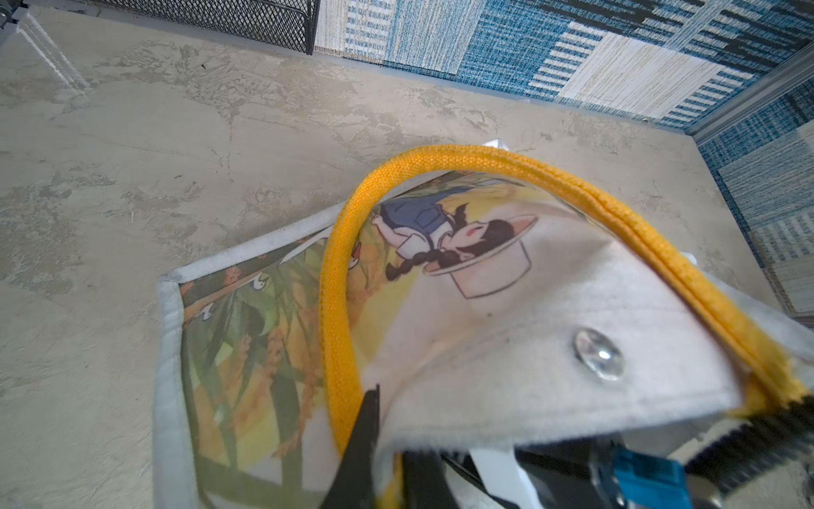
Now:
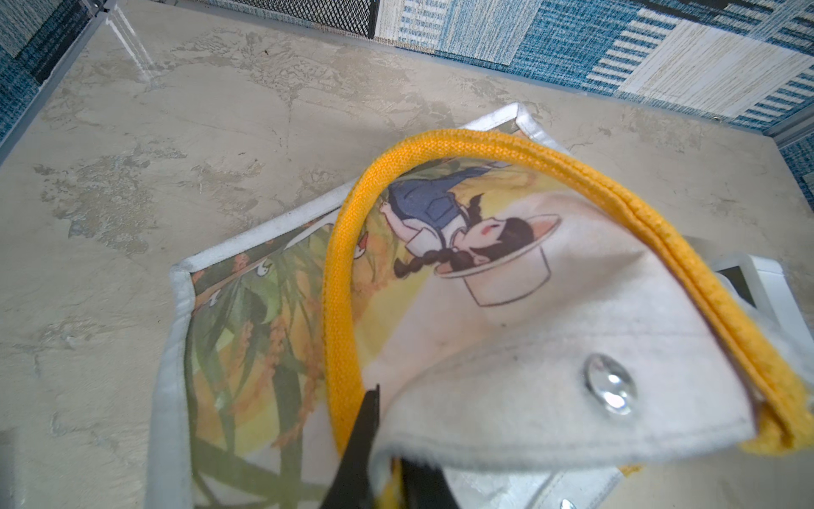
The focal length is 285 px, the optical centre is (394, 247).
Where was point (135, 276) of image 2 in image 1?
[57, 319]
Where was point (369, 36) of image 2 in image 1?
[309, 48]
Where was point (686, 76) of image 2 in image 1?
[616, 83]
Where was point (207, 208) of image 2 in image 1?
[140, 238]
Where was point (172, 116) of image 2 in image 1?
[96, 139]
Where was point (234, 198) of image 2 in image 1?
[170, 225]
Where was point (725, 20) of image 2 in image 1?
[644, 33]
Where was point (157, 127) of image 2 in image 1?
[80, 151]
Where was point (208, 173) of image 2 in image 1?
[141, 199]
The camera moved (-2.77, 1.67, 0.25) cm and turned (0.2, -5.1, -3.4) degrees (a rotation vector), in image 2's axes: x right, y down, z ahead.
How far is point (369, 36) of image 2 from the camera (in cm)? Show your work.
Match in image 1: (309, 48)
Lens distortion: small, but non-square pixels can throw off triangulation
Depth ≈ 32.6 cm
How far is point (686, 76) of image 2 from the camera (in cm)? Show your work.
Match in image 1: (616, 83)
Lens distortion: small, but non-square pixels can throw off triangulation
Depth ≈ 49.4 cm
